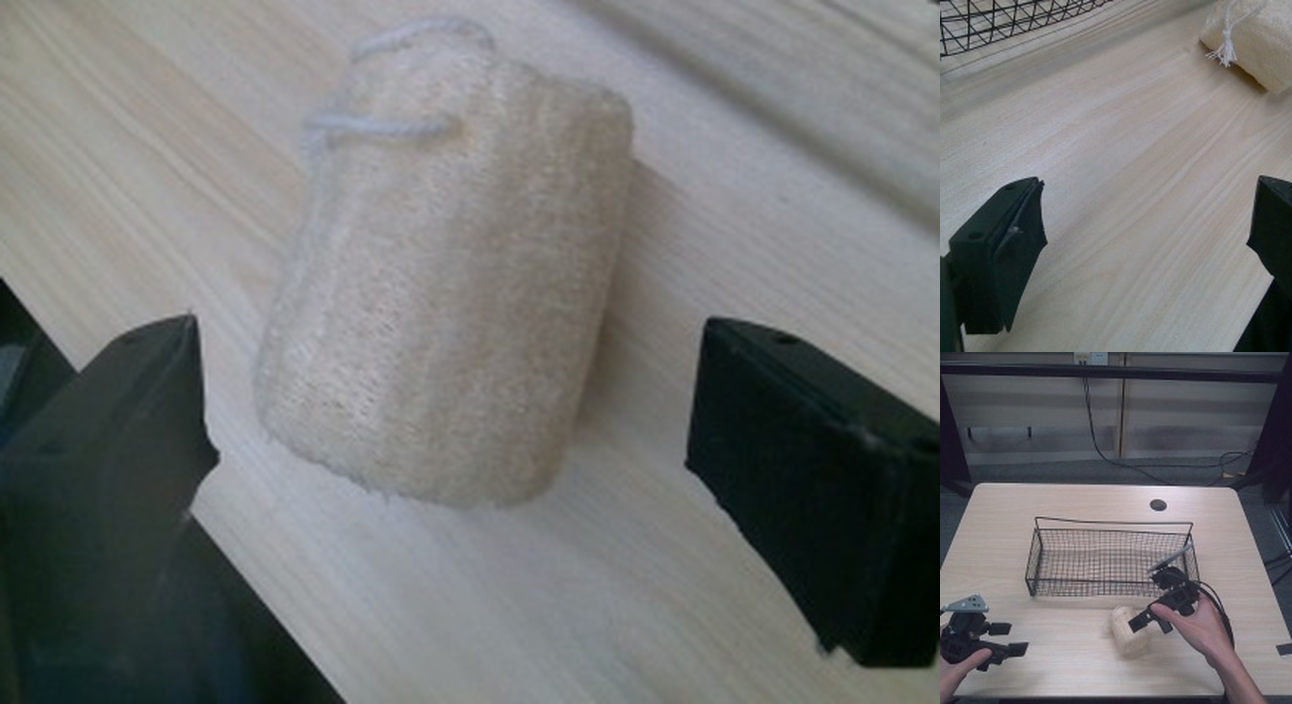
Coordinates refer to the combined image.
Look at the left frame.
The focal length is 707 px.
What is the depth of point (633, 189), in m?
0.160
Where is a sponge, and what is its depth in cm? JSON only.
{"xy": [452, 329], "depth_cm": 12.0}
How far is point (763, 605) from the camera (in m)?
0.149
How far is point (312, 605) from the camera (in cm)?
20.4
